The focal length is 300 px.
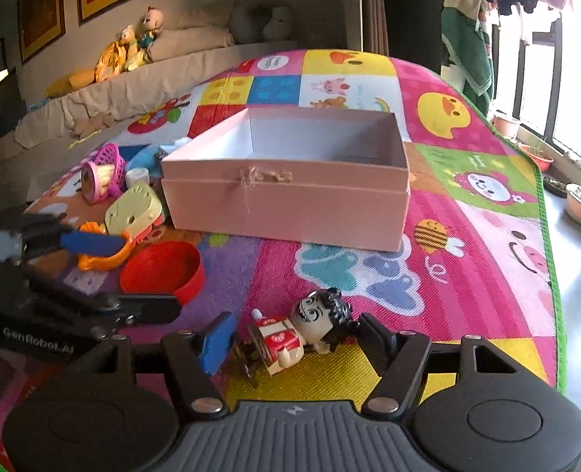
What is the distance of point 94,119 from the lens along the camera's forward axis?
4.257 ft

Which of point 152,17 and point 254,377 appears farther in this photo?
point 152,17

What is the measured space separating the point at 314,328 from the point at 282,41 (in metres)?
1.36

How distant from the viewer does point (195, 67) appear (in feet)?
3.91

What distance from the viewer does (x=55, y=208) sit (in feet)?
1.07

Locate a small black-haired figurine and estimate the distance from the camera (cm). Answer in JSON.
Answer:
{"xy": [295, 337], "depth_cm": 12.3}

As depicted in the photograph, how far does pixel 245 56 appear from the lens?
1150mm

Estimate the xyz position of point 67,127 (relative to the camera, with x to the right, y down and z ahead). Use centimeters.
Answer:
(-143.8, -71.5, 142.9)

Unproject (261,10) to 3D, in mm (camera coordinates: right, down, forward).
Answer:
(-143, -1074, 1111)

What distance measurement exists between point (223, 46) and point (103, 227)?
4.176 ft

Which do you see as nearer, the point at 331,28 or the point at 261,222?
the point at 261,222

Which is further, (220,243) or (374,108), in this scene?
(374,108)

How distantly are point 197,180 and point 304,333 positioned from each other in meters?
0.15

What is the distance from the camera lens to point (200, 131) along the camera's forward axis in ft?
1.66

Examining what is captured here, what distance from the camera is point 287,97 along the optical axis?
0.53 meters

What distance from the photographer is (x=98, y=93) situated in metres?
1.32

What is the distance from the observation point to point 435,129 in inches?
19.15

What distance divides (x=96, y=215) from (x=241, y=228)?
0.689ft
